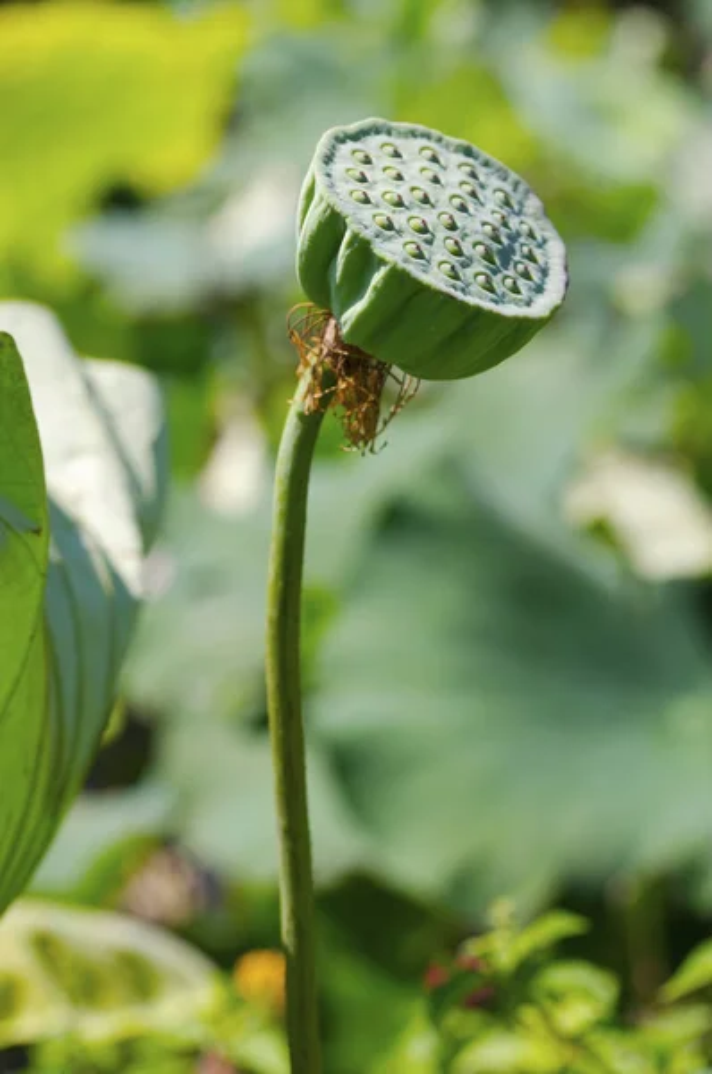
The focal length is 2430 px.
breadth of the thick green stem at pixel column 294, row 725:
0.009 m
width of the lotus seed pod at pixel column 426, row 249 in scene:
0.091 m
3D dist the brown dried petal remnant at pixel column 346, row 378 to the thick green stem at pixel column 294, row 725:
0.120 m
